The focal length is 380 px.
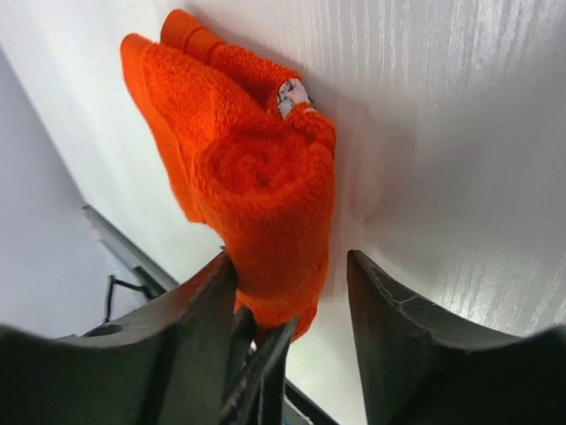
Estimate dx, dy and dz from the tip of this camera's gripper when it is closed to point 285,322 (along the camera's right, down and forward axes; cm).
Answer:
(-0.2, 3.0, 1.5)

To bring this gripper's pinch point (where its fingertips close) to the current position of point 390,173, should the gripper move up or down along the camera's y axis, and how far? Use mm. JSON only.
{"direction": "up", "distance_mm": 30}

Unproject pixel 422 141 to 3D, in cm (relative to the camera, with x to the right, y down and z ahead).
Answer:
(4.2, -2.1, 11.4)

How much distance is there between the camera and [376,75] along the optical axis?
4.49 inches

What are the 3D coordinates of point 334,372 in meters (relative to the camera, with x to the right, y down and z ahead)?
(0.034, 0.105, 0.250)

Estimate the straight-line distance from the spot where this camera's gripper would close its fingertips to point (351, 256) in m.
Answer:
0.025

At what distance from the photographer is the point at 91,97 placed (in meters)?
0.328

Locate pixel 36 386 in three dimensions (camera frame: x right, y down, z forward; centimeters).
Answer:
(-2.5, 1.8, 4.0)

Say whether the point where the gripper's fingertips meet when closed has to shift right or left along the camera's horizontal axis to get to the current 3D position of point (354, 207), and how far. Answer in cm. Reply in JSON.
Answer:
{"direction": "right", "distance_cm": 2.5}

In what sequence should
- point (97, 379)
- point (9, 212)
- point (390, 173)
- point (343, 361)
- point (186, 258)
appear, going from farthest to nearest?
point (9, 212), point (186, 258), point (343, 361), point (390, 173), point (97, 379)

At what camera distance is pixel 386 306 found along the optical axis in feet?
0.290

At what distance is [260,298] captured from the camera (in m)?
0.141

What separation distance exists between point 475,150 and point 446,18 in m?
0.035

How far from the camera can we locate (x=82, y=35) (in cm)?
27.2

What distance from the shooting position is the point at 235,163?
12.5 centimetres

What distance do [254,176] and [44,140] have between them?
0.639 m

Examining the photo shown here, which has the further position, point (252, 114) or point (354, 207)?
point (354, 207)

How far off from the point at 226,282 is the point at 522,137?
0.300ft

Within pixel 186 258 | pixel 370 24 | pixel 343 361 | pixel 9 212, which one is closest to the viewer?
pixel 370 24

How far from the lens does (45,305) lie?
0.727m

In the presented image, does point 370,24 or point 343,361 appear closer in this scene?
point 370,24

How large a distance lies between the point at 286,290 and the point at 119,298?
76.4 centimetres

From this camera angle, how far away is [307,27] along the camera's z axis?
0.124 metres

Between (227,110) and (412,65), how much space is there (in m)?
0.061

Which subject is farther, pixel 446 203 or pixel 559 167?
pixel 446 203

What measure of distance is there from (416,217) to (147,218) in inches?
12.85

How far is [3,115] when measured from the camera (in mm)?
580
